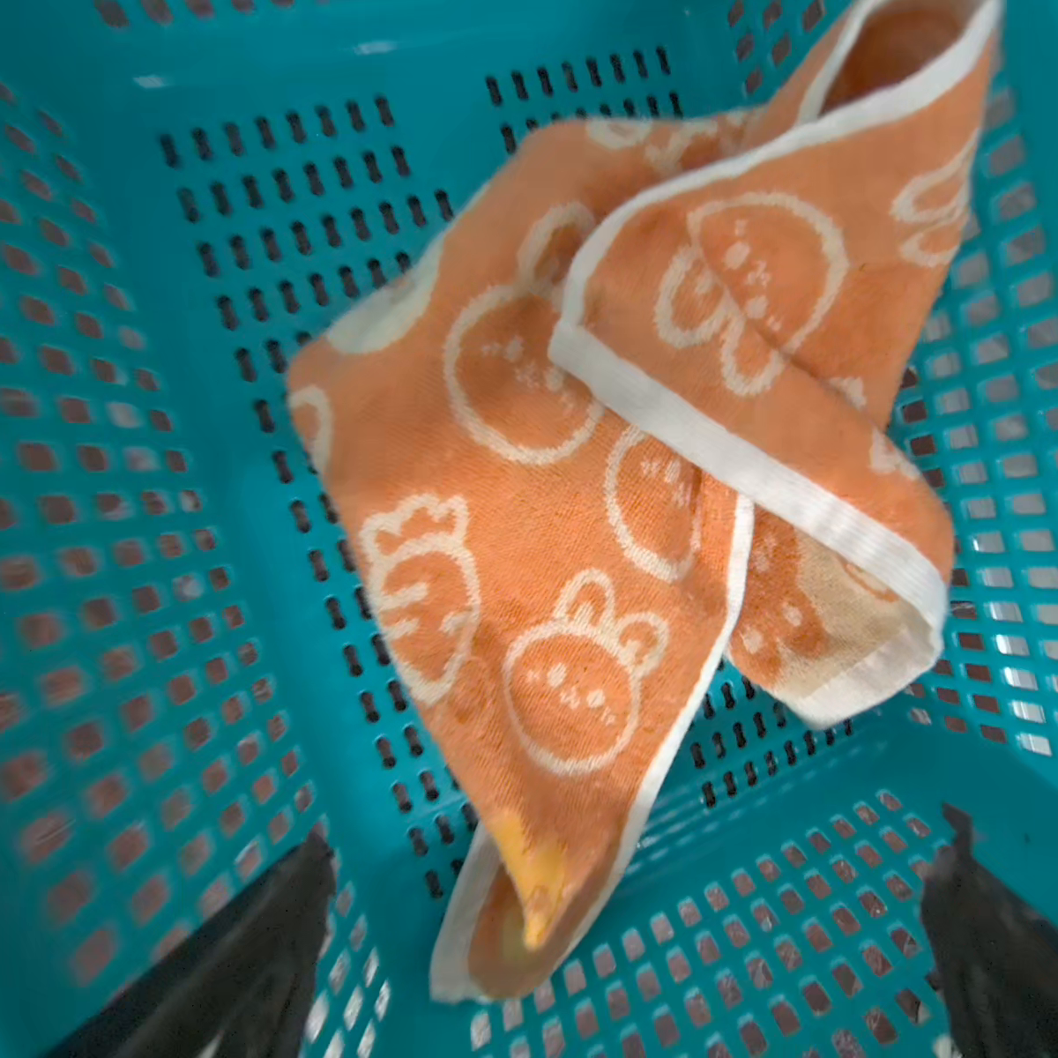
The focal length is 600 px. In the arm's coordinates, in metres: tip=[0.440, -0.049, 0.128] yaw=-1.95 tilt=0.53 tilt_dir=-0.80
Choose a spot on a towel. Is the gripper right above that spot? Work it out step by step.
Towel: pixel (590, 420)
Where the gripper would land: (540, 705)
Gap right in the picture: about 0.012 m
Gap up in the picture: about 0.081 m
Picture right, in the arm's axes = (cos(yaw), sin(yaw)) = (cos(-1.95), sin(-1.95)) = (-0.370, -0.929)
Picture up, in the arm's axes = (-sin(yaw), cos(yaw)) = (0.929, -0.370)
Move = gap right * picture right + gap up * picture up = 0.012 * (-0.370, -0.929) + 0.081 * (0.929, -0.370) = (0.071, -0.041) m
Target = tip + move = (0.440, -0.049) + (0.071, -0.041) = (0.511, -0.090) m
Distance to move = sqrt(0.071^2 + (-0.041)^2) = 0.082 m
Lined up (within 0.02 m)? 0.082 >= 0.02, so no
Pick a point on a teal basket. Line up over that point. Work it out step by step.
Teal basket: pixel (102, 196)
Where the gripper would land: (540, 705)
Gap right in the picture: about -0.117 m
Gap up in the picture: about 0.137 m
Picture right, in the arm's axes = (cos(yaw), sin(yaw)) = (cos(-1.95), sin(-1.95)) = (-0.370, -0.929)
Picture up, in the arm's axes = (-sin(yaw), cos(yaw)) = (0.929, -0.370)
Move = gap right * picture right + gap up * picture up = -0.117 * (-0.370, -0.929) + 0.137 * (0.929, -0.370) = (0.171, 0.058) m
Target = tip + move = (0.440, -0.049) + (0.171, 0.058) = (0.611, 0.009) m
Distance to move = sqrt(0.171^2 + 0.058^2) = 0.181 m
Already lined up (within 0.02 m)? 0.181 >= 0.02, so no
